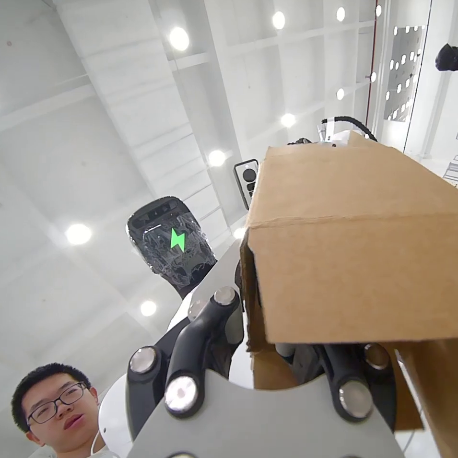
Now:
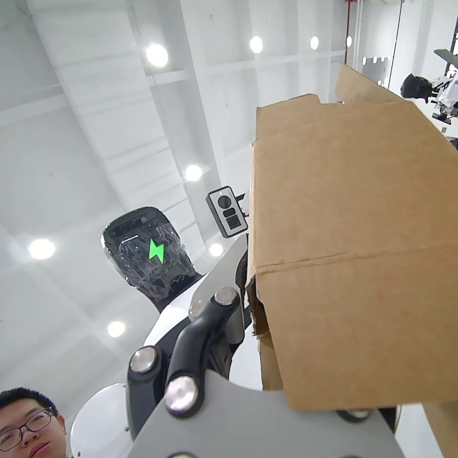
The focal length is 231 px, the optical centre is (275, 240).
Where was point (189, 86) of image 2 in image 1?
[211, 69]
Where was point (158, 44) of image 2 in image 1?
[179, 28]
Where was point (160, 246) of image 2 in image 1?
[181, 235]
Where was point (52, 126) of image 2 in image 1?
[82, 116]
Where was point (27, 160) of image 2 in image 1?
[61, 150]
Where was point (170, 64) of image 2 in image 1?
[192, 47]
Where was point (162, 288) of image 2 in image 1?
[184, 276]
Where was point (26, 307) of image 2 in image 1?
[67, 287]
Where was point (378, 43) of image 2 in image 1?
[411, 11]
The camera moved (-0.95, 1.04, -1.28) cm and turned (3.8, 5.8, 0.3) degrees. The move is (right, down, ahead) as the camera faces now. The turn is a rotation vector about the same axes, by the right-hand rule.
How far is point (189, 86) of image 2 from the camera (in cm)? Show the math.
In image 1: (211, 69)
Lens distortion: too large to triangulate
Estimated depth ≈ 370.0 cm
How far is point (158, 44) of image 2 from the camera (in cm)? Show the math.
In image 1: (179, 28)
Lens distortion: too large to triangulate
Estimated depth ≈ 326.4 cm
